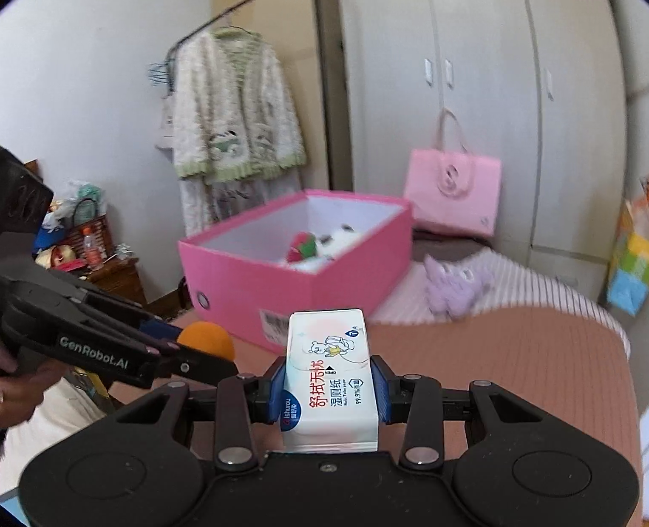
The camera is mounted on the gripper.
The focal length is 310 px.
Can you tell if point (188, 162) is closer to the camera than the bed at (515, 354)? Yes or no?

No.

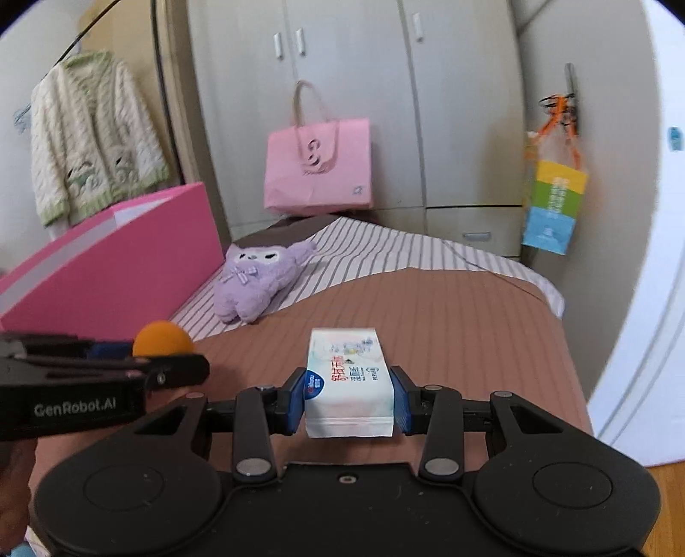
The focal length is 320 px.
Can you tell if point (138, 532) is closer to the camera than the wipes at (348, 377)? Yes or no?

Yes.

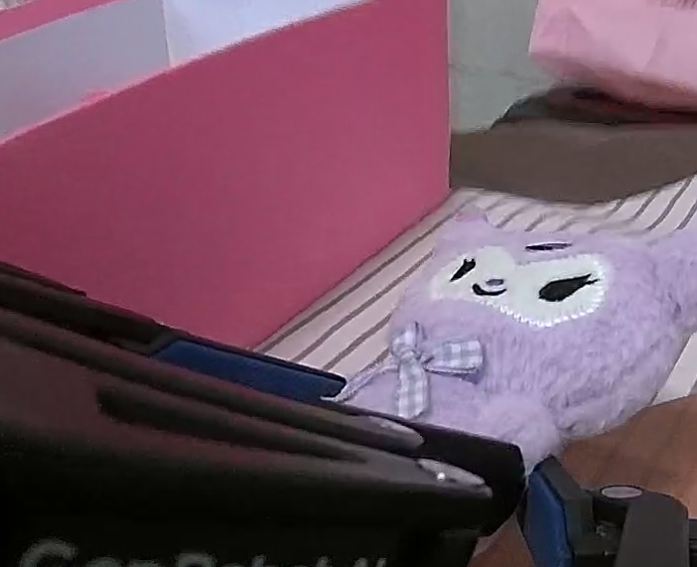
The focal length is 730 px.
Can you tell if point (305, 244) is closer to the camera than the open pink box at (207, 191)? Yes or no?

No.

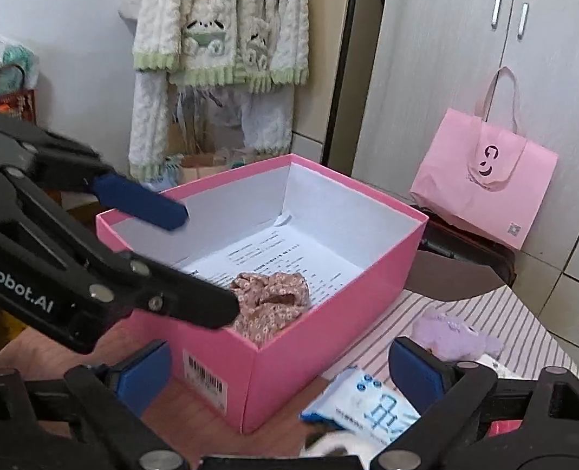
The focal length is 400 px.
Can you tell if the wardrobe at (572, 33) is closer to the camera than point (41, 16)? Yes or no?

Yes.

